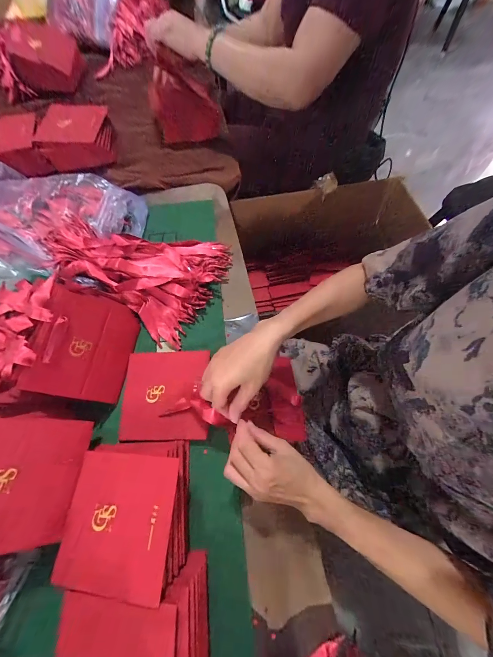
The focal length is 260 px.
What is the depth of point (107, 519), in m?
0.310
